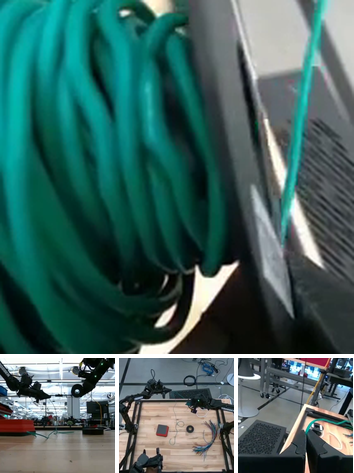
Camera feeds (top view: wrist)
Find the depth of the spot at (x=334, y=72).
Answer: Looks like 1537mm.
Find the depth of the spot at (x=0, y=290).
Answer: Looks like 88mm.
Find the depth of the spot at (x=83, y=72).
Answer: Looks like 86mm.
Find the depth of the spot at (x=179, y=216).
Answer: Looks like 86mm.
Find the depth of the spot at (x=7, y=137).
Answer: Looks like 82mm.
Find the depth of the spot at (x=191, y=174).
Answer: Looks like 86mm.
